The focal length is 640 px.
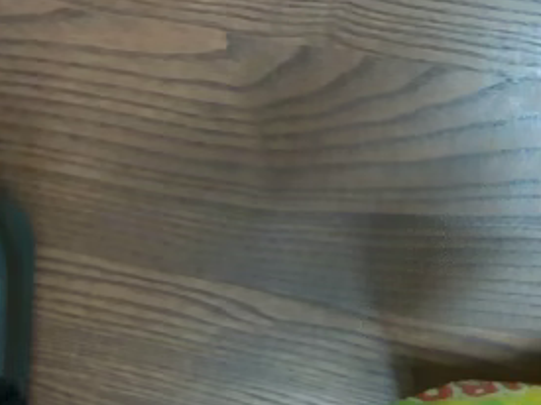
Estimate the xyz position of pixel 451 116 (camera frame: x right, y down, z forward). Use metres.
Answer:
(0.084, -0.039, 0.287)

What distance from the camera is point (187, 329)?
338mm

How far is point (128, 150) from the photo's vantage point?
13.01 inches

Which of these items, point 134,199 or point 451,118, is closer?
point 451,118

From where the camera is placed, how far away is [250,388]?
335 mm

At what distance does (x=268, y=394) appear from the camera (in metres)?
0.33

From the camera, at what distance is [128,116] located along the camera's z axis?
327mm

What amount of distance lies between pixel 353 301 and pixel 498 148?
102mm

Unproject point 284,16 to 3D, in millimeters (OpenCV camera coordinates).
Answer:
(7, -87, 300)

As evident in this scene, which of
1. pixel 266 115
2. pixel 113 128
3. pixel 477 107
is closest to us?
pixel 477 107

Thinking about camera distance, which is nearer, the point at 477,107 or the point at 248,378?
the point at 477,107

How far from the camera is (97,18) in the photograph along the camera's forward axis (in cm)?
32.4

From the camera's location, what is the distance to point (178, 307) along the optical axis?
337 mm

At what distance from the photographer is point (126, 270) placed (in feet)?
1.12

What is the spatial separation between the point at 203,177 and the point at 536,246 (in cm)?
16.3

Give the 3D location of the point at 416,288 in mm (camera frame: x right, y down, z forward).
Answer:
(71, 41, 304)

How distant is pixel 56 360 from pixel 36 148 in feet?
0.37

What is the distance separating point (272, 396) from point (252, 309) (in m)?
0.05

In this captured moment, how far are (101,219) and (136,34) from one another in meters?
0.10

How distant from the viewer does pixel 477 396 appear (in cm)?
26.4

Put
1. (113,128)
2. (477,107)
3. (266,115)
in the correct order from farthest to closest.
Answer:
1. (113,128)
2. (266,115)
3. (477,107)

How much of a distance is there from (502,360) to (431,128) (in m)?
0.12

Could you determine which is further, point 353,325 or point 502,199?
point 353,325
